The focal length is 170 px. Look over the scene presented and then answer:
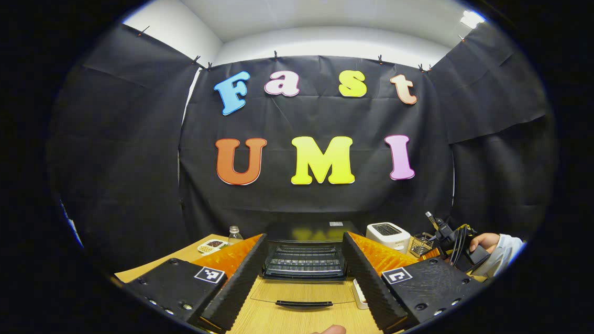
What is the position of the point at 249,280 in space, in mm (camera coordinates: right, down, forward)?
(-33, 85, 83)

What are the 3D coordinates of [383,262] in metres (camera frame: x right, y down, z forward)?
(0.053, 0.069, 0.078)

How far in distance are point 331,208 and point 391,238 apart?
40.5 cm

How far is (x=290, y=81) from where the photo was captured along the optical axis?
3.037ft

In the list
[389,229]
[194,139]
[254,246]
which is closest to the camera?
[254,246]

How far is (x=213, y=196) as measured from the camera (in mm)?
847

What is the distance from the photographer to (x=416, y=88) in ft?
2.62

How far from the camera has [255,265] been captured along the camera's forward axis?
0.10 metres

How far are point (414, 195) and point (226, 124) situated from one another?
3.802 feet

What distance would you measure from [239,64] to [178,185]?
3.306 feet

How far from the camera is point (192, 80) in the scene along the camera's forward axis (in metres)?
0.85

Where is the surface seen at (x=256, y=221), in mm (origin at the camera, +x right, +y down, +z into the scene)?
(-214, 327, 824)

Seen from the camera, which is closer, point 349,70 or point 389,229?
point 389,229

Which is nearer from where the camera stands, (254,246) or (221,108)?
(254,246)

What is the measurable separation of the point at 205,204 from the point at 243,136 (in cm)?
50.4

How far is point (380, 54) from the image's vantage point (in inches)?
37.89

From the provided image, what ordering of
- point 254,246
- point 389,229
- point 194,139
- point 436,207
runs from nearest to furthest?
point 254,246 → point 389,229 → point 436,207 → point 194,139

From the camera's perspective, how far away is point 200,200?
0.85m

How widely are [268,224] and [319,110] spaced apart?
30.13 inches

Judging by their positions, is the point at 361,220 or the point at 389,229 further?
the point at 361,220

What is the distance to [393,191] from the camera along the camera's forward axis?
767mm

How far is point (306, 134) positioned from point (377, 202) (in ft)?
1.85

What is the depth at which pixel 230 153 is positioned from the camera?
0.87m
